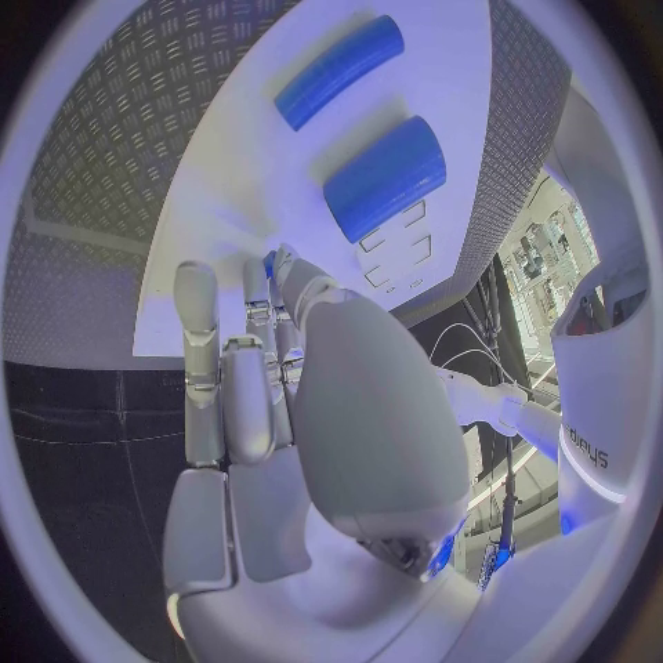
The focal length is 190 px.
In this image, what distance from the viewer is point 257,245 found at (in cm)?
12.2

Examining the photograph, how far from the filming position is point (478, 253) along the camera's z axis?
0.853 ft

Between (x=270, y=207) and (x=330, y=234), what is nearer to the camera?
(x=270, y=207)

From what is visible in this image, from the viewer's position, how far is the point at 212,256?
0.113 meters

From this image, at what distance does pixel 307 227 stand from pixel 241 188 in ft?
0.171

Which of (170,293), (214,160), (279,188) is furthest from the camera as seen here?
(170,293)

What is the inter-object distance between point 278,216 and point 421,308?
47.4cm

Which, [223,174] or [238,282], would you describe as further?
[238,282]

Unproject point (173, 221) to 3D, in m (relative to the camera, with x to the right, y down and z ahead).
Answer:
(-0.088, -0.051, 0.079)

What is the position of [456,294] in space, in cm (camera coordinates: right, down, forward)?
(40.4, -8.7, 48.1)

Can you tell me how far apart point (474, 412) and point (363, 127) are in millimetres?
517

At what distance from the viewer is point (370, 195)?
0.262 feet

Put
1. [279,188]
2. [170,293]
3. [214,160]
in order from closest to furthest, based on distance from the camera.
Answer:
1. [214,160]
2. [279,188]
3. [170,293]

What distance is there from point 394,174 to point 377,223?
22 mm

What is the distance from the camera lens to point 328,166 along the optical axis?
8.9 centimetres

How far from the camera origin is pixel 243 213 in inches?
3.81

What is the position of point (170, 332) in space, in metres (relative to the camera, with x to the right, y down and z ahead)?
(-0.182, 0.002, 0.176)

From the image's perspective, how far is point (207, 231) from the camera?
0.096m

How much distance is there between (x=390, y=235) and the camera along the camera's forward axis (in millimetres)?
137

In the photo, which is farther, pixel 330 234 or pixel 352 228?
pixel 330 234

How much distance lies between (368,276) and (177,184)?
158 millimetres

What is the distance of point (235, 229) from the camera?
0.343 ft

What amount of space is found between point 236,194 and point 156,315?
138 millimetres
